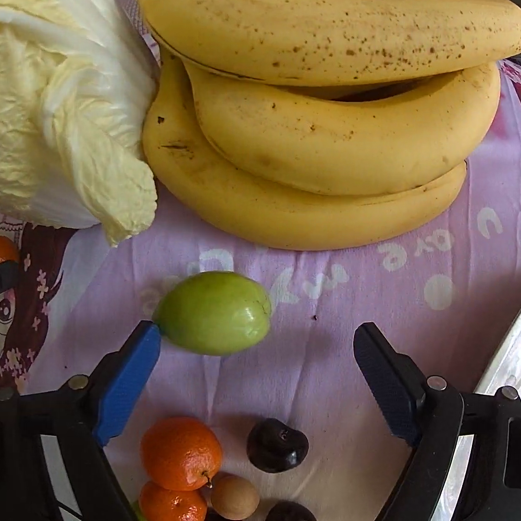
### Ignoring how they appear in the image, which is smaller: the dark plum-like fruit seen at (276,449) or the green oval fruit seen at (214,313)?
the dark plum-like fruit

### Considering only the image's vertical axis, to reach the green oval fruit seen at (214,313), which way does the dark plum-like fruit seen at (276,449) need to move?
up

